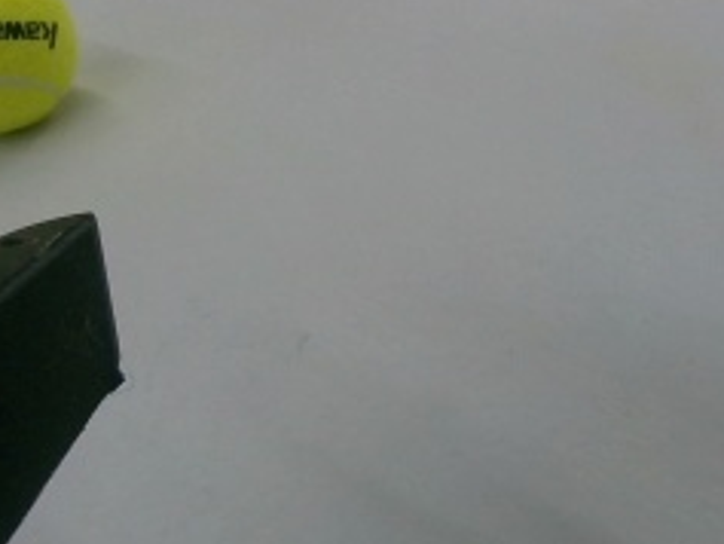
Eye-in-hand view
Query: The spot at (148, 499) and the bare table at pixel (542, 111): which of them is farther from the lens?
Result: bare table at pixel (542, 111)
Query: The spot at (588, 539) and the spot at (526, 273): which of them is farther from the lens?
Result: spot at (526, 273)
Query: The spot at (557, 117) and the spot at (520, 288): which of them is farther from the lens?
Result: spot at (557, 117)
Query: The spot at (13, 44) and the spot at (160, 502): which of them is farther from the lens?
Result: spot at (13, 44)
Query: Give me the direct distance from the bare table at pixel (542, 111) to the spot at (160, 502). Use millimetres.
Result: 172
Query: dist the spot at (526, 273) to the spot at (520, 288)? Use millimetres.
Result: 5
